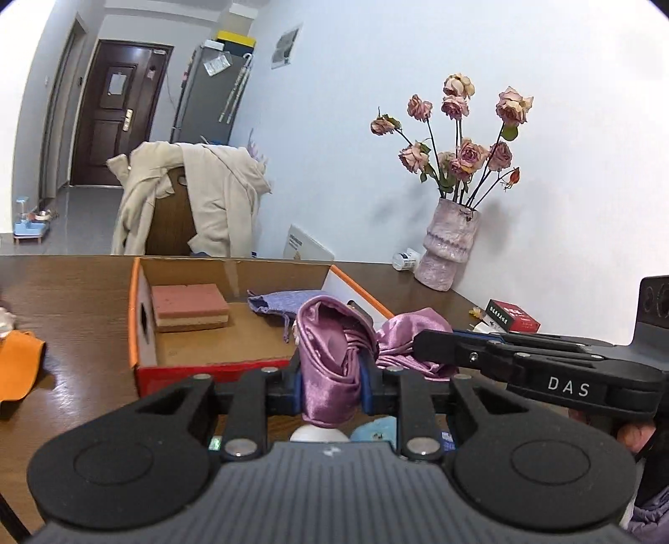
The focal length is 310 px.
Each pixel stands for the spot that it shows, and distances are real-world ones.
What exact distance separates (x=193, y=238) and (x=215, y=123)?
82.76 inches

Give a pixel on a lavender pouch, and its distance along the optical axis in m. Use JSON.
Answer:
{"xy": [272, 301], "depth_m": 0.445}

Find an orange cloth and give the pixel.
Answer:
[17, 364]

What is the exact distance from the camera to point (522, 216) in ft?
2.294

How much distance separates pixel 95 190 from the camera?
3138 mm

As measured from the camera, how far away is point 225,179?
1.026 meters

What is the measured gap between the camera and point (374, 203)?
1.157m

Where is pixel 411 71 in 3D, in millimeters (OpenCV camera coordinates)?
(294, -779, 959)

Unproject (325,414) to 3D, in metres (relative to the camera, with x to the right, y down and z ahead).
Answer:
(-0.003, 0.053, 0.115)

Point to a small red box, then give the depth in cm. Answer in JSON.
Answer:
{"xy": [512, 316], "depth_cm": 60.7}

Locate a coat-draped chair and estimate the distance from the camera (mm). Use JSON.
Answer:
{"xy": [201, 197], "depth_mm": 993}

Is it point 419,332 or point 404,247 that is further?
point 404,247

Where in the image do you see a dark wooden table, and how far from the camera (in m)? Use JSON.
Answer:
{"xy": [84, 301], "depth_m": 0.340}

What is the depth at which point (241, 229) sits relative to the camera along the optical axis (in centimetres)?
108.2

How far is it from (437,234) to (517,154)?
32.7 cm

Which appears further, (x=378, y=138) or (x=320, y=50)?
(x=320, y=50)

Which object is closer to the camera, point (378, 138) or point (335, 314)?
point (335, 314)

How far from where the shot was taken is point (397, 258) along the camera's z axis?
34.85 inches

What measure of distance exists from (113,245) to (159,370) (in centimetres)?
96.0

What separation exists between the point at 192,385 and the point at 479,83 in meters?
1.041

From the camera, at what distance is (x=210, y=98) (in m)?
2.375

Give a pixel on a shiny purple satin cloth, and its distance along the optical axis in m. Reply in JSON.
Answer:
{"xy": [330, 356], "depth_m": 0.123}

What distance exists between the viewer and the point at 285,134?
1756mm
